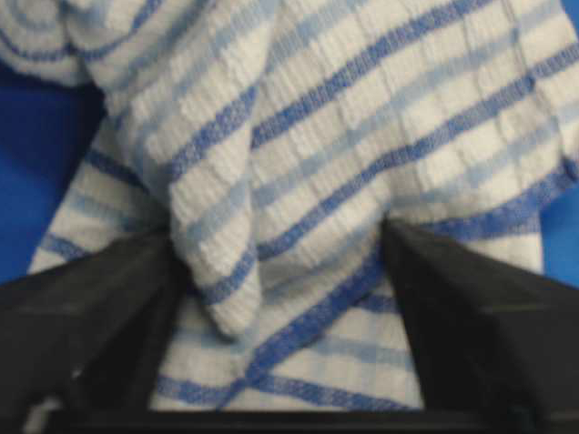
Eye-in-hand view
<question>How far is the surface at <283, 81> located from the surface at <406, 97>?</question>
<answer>Approximately 25 mm.</answer>
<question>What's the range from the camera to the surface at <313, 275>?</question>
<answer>120 mm, roughly.</answer>
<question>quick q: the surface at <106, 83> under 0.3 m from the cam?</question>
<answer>Yes.</answer>
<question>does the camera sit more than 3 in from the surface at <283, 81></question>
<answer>Yes.</answer>
